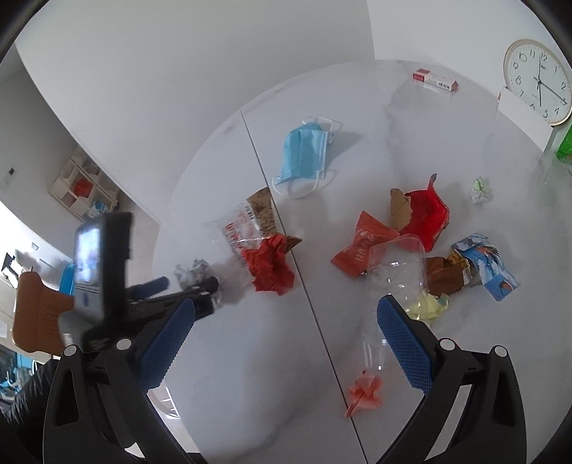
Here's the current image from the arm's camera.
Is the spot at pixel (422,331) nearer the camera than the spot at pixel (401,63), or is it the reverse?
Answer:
spot at pixel (422,331)
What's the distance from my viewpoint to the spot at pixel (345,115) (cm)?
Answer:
41.4
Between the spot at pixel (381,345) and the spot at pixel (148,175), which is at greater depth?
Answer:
spot at pixel (148,175)
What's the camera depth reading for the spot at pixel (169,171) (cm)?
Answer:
112.4
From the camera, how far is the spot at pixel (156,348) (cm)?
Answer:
6.8
